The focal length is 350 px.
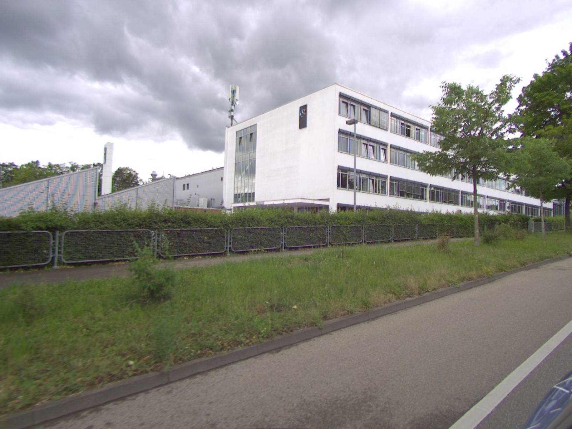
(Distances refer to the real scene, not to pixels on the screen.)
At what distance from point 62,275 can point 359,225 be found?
1231 cm

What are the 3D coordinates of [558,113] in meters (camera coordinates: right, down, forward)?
(21.90, -7.82, 28.86)

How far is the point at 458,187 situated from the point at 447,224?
33.3 meters

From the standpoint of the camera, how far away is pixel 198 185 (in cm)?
6010

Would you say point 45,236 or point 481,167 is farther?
point 481,167

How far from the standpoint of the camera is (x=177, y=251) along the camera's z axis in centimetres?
1085

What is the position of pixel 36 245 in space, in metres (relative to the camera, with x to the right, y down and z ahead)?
(-6.00, 0.70, 8.45)

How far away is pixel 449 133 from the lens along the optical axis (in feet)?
48.3

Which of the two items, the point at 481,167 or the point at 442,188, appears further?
the point at 442,188

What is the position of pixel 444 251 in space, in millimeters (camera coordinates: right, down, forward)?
(4633, 1034, 10475)

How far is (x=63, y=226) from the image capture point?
8906mm

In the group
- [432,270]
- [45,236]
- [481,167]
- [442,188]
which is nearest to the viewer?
[432,270]

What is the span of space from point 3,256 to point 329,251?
7682mm

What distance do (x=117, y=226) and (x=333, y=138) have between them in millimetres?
28861

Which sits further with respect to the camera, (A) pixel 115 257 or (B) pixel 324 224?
(B) pixel 324 224

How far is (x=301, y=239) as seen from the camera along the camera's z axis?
14.3 metres

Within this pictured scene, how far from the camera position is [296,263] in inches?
288

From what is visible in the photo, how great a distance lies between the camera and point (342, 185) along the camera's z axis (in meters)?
42.0

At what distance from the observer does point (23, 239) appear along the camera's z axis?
27.2 ft

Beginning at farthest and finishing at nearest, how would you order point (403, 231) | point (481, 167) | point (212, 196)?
point (212, 196), point (403, 231), point (481, 167)

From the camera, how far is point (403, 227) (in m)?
19.5

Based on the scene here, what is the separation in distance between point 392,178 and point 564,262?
32.4 metres

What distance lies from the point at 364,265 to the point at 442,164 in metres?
7.77
